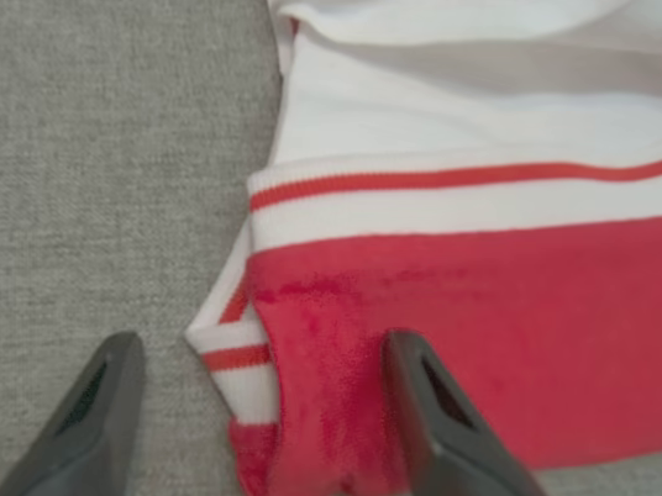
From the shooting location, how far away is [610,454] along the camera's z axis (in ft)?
0.383

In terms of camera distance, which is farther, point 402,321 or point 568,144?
point 568,144

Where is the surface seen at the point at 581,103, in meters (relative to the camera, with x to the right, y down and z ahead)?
(0.056, -0.033, 0.145)

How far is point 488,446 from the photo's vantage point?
3.11 inches

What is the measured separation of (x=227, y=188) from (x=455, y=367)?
57 mm

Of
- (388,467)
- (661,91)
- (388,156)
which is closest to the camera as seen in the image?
(388,467)

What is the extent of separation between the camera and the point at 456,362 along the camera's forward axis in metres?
0.114

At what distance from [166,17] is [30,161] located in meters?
0.049

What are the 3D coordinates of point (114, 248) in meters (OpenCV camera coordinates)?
(-0.041, 0.000, 0.111)

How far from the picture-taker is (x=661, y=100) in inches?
5.86

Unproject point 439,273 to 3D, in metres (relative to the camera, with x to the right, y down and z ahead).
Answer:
(0.020, 0.005, 0.117)

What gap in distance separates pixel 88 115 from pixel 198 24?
0.036 meters

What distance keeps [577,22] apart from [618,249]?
0.161 ft

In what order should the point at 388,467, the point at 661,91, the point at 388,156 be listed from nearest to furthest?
the point at 388,467 < the point at 388,156 < the point at 661,91

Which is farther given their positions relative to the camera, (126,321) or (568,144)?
(568,144)

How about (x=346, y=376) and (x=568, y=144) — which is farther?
(x=568, y=144)

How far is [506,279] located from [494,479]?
5.3 centimetres

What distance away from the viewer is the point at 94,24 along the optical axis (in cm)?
13.6

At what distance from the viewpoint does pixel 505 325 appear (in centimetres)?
11.8

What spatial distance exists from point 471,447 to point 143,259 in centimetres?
6.7

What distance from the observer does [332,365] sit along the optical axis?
106mm

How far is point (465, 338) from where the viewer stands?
0.116 meters

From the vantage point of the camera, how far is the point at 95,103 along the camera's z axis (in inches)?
4.96
